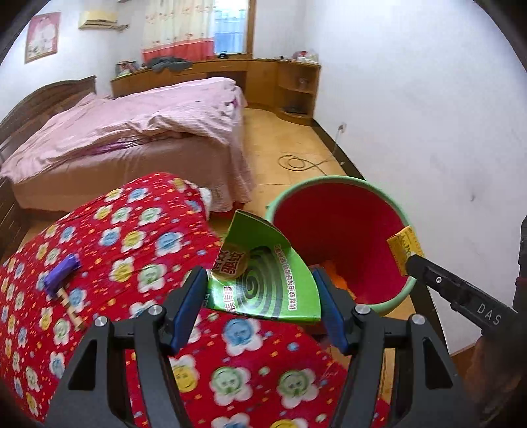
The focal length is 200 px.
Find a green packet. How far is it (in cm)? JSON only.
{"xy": [259, 277], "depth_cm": 11.2}
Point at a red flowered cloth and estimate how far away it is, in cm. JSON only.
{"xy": [242, 372], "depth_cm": 14.2}
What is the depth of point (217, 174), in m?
0.820
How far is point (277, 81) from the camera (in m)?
2.307
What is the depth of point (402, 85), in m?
0.725
